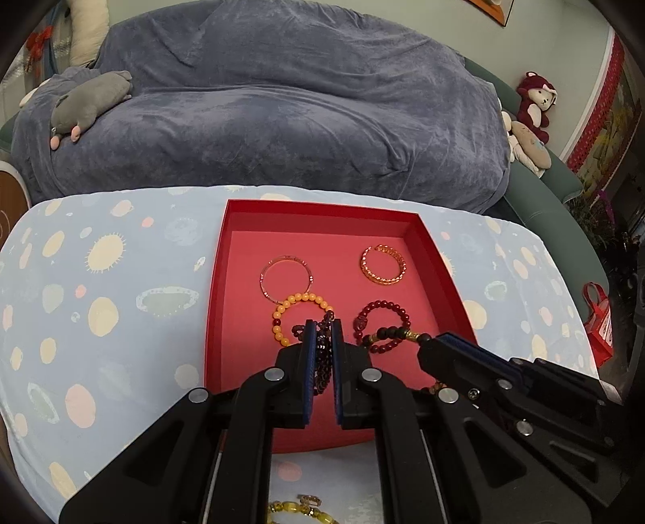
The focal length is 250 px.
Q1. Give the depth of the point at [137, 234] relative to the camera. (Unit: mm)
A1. Looks like 255 mm.

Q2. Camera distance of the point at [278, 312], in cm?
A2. Approximately 23.2 cm.

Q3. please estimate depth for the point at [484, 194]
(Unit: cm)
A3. 93.7 cm or so.

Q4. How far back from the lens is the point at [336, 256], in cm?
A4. 29.8 cm or so.

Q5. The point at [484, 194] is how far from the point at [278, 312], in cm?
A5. About 111.7 cm, straight-line.

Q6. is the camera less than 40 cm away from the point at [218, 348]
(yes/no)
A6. yes

